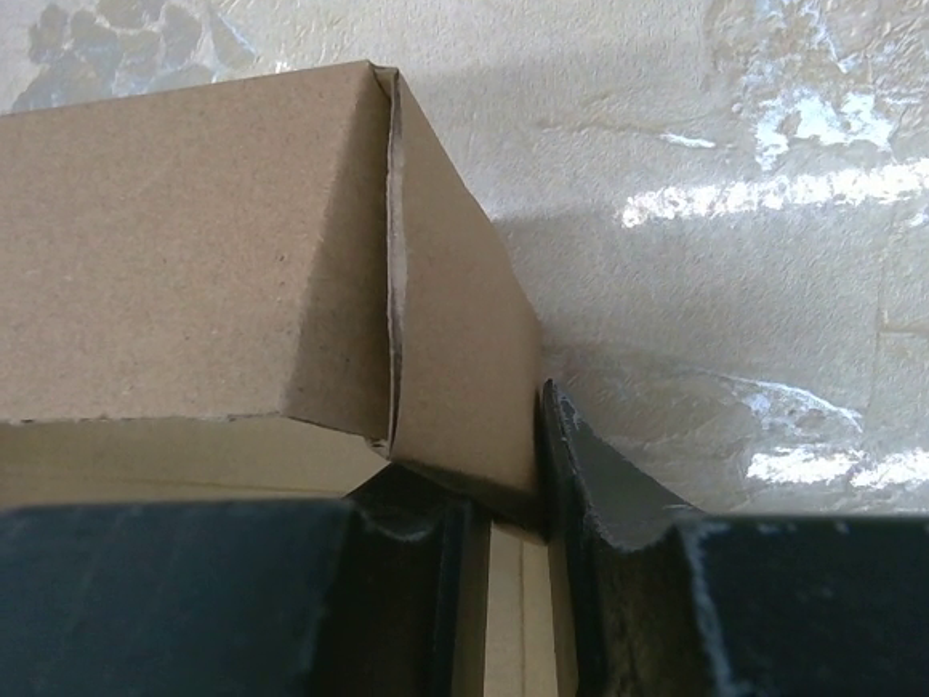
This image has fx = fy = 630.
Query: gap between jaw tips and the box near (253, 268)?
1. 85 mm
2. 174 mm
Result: 1.
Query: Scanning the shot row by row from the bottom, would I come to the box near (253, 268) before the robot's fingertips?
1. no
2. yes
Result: 1.
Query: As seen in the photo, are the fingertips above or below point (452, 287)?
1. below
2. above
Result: 1.
